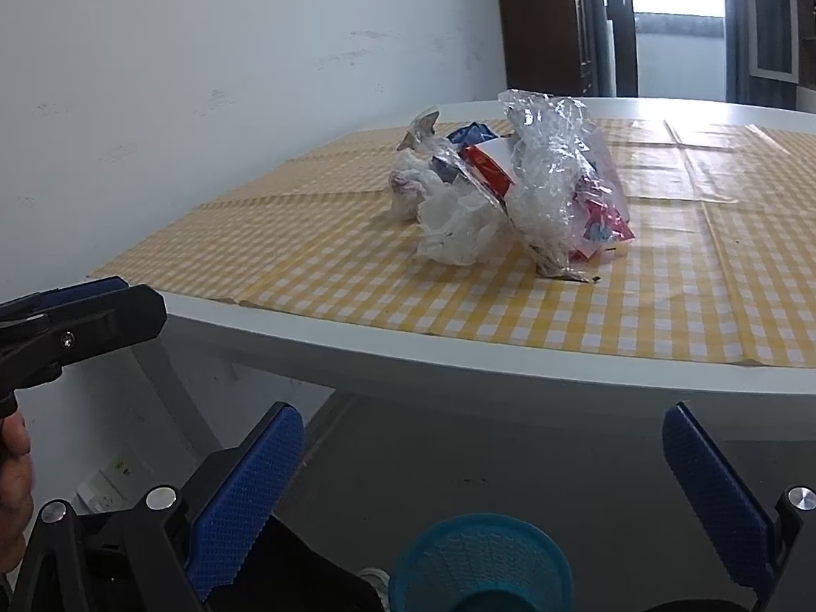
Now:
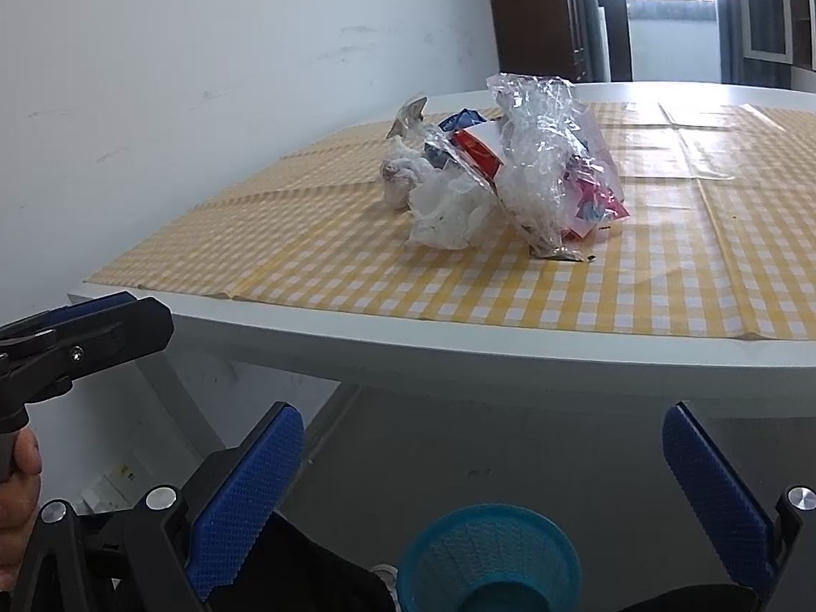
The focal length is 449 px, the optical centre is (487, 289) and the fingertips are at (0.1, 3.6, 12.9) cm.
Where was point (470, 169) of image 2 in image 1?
[481, 186]
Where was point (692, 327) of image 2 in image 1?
[693, 352]
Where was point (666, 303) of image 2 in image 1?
[669, 327]
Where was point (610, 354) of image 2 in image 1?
[613, 376]
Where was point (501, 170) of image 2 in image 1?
[512, 190]
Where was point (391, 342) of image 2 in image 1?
[399, 356]
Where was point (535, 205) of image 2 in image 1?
[544, 226]
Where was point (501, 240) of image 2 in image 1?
[508, 257]
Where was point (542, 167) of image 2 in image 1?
[552, 188]
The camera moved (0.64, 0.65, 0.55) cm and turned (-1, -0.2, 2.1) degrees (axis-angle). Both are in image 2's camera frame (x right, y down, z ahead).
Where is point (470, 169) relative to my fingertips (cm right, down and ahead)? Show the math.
Match in image 1: (481, 186)
Lens distortion: small
With the camera's turn undone = (481, 186) rotated by (1, 0.2, -2.1) degrees = (479, 178)
Shift in x = 479 - 470 = 9 px, too small to triangulate
Depth by eye ≈ 35.0 cm
Right of the camera ≈ -1.3 cm
Down from the camera ≈ -9.7 cm
Offset = (right, down, depth) - fingertips = (-1.3, -9.7, 35.0) - (0.1, 3.6, 12.9) = (-1.4, -13.3, 22.1) cm
Between the fingers? no
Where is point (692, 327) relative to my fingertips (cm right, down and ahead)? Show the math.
Match in image 1: (693, 352)
Lens distortion: too large to triangulate
Depth by eye ≈ 24.3 cm
Right of the camera ≈ 12.1 cm
Down from the camera ≈ 2.2 cm
Offset = (right, down, depth) - fingertips = (12.1, 2.2, 24.3) - (0.1, 3.6, 12.9) = (12.0, -1.4, 11.4) cm
Between the fingers? no
